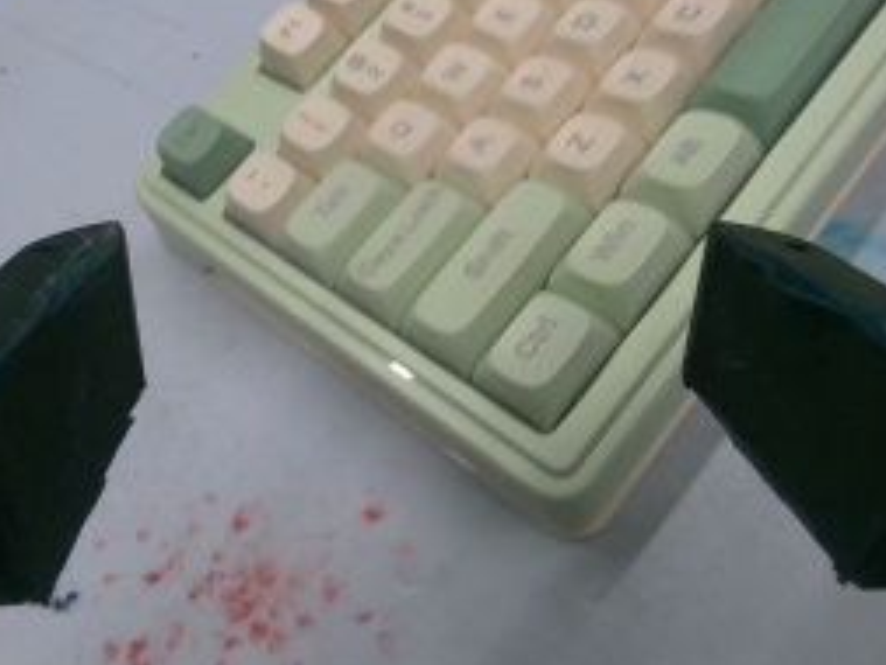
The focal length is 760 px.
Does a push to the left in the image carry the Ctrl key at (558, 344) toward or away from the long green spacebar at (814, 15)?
away from
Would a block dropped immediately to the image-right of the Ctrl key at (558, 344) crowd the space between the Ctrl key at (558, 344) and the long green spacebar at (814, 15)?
yes
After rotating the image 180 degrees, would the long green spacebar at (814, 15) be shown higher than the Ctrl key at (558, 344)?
no
